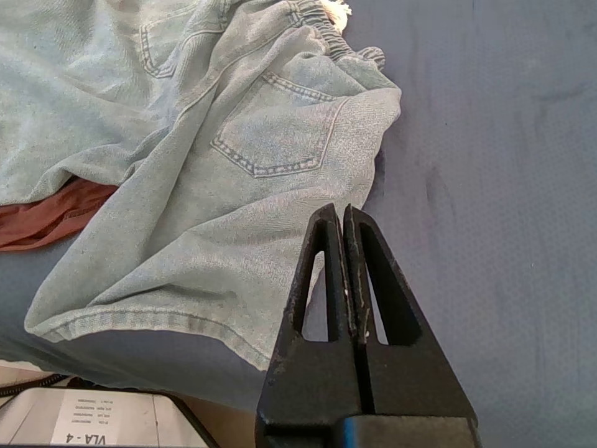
The distance between the lens and the spot at (349, 130) is 350 mm.
The distance between the lens and the spot at (435, 76) is 418 mm.
The distance between the lens and the spot at (474, 111) is 399 mm.
The distance between the lens and the spot at (464, 298) is 332 mm.
